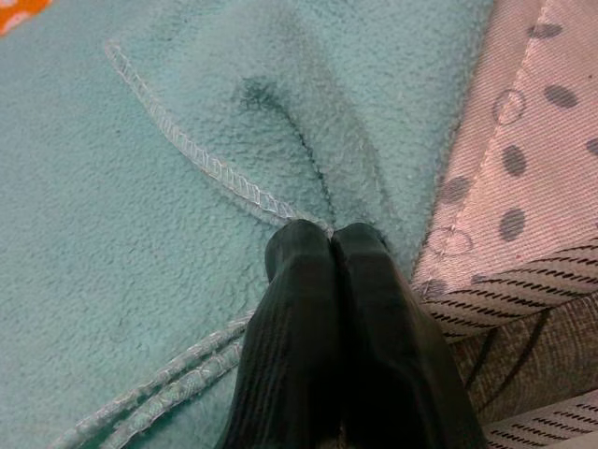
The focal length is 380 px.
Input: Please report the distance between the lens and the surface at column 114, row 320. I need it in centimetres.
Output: 10.1
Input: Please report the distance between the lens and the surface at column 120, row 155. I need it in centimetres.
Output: 11.6
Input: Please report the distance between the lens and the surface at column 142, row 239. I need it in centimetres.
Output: 10.6
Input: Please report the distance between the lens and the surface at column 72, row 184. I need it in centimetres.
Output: 11.8
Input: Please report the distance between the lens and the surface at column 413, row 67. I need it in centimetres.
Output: 9.6
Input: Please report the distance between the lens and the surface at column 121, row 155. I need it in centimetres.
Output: 11.6
